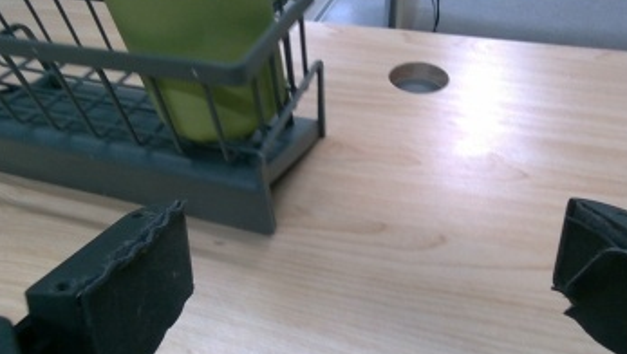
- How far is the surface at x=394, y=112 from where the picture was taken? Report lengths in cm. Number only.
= 29.4
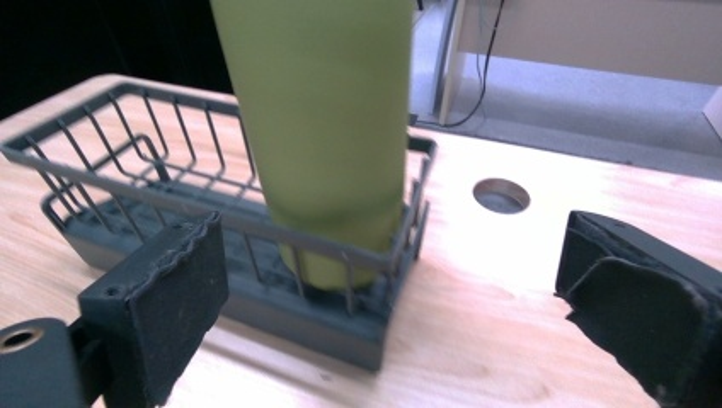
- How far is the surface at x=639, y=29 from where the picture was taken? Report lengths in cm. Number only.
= 121.1
